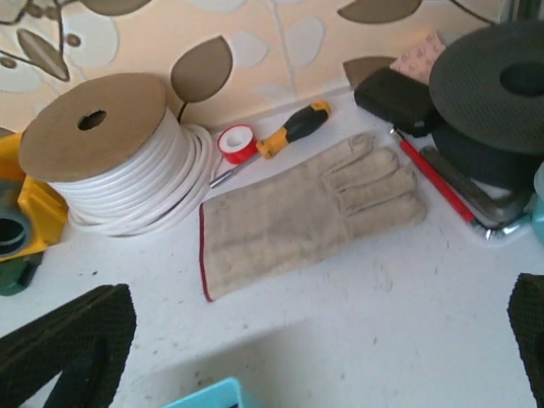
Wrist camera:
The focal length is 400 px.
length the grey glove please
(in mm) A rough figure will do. Roughly 242 mm
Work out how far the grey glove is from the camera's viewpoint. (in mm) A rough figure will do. Roughly 420 mm
